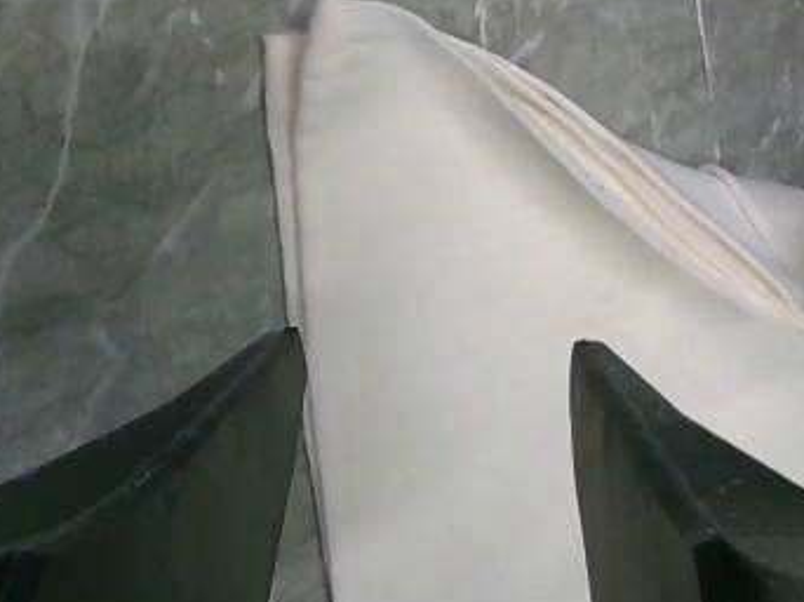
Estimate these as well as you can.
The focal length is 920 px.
Prompt: Estimate how far from the lens the cloth at column 469, row 229 is.
Response: 29.2 centimeters.

Prompt: how far sideways is the cloth at column 469, row 229 from the tool tip
Response: 0.4 centimeters right.

